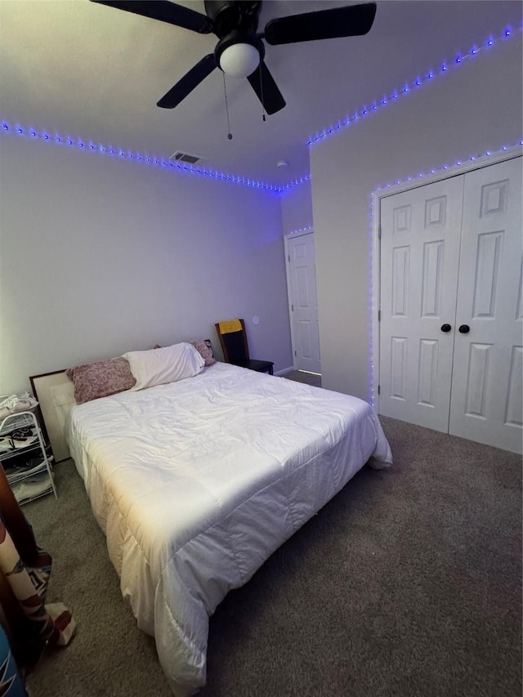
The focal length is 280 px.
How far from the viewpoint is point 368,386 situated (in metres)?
2.95

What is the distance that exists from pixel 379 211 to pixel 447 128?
67 cm

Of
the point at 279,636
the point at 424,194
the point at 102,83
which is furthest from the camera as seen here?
the point at 424,194

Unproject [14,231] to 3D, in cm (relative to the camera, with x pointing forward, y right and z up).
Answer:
(229, -199, 94)

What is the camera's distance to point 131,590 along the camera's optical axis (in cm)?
106

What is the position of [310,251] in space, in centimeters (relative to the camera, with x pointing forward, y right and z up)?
(396, 68, 135)

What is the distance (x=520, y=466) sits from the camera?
1.97m

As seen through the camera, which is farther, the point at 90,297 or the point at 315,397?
the point at 90,297

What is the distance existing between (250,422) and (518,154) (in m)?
2.42

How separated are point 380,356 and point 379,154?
1.79 metres

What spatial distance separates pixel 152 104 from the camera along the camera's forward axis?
210cm

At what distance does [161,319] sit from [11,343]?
1.26 m

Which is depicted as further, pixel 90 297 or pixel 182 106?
pixel 90 297

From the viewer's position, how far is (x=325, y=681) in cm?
101

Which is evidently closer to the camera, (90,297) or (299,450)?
(299,450)

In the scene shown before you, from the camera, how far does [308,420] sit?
161 cm

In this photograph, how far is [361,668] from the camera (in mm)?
1032

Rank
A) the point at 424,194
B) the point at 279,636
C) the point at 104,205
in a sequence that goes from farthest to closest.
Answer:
the point at 104,205 > the point at 424,194 > the point at 279,636

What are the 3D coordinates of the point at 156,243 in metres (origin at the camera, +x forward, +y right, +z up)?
(3.02, -1.11, 1.11)

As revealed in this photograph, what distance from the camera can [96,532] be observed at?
1.72 m

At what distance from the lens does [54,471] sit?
7.82ft

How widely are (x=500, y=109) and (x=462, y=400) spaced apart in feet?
6.71

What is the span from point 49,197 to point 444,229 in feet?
10.7
